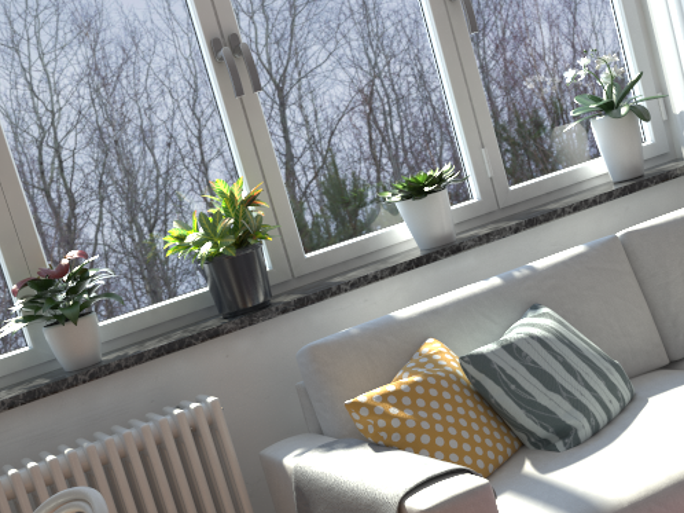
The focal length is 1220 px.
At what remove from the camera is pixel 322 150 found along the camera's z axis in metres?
3.82

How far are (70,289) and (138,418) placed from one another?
1.29 feet

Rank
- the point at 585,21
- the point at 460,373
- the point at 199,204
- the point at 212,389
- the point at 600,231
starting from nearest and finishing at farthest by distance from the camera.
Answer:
the point at 460,373, the point at 212,389, the point at 199,204, the point at 600,231, the point at 585,21

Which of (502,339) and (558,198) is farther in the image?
(558,198)

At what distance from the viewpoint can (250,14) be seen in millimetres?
3736

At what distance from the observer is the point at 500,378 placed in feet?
9.81

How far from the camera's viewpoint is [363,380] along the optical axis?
3163 millimetres

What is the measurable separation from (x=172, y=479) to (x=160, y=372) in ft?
1.06

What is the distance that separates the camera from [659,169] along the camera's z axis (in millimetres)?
4108

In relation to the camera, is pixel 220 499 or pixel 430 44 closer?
pixel 220 499

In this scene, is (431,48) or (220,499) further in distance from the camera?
(431,48)

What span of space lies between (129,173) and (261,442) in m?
0.87

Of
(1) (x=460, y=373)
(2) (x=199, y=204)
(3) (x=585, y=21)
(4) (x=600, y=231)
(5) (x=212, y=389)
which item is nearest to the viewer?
(1) (x=460, y=373)

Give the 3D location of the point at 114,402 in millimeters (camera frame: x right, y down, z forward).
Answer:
(-616, 394, 3265)

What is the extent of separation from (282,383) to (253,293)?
27 cm

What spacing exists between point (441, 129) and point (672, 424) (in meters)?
1.43

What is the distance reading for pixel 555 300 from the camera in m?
3.41

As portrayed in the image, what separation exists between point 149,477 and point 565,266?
1303 mm

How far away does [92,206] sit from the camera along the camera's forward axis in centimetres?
352

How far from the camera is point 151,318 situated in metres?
3.54

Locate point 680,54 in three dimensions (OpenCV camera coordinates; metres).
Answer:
(1.07, -0.63, 3.97)

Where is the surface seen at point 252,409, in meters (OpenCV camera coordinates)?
(-0.26, 0.43, 3.43)

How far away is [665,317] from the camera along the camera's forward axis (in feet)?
11.7
